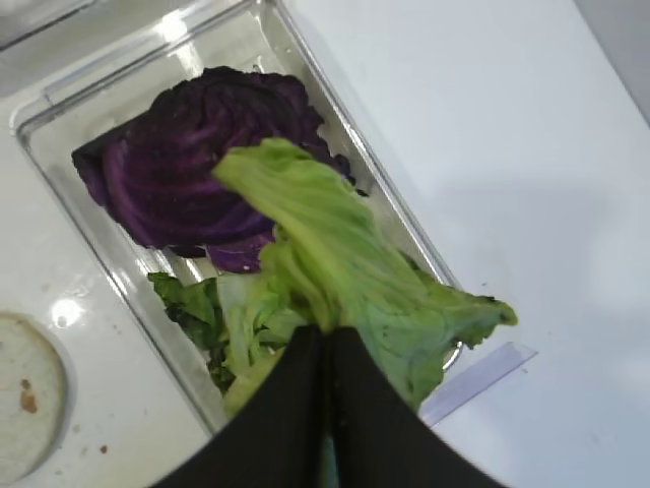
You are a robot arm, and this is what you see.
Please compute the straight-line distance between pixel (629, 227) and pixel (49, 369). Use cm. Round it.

Close to 34 centimetres.

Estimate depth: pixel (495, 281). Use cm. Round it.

Roughly 30 centimetres from the viewpoint.

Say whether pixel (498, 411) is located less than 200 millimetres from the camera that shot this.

Nope.

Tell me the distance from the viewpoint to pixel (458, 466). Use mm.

Depth: 66 millimetres.

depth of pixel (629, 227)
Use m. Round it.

Somewhere near 0.31 metres.

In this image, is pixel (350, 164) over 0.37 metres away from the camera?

Nope.

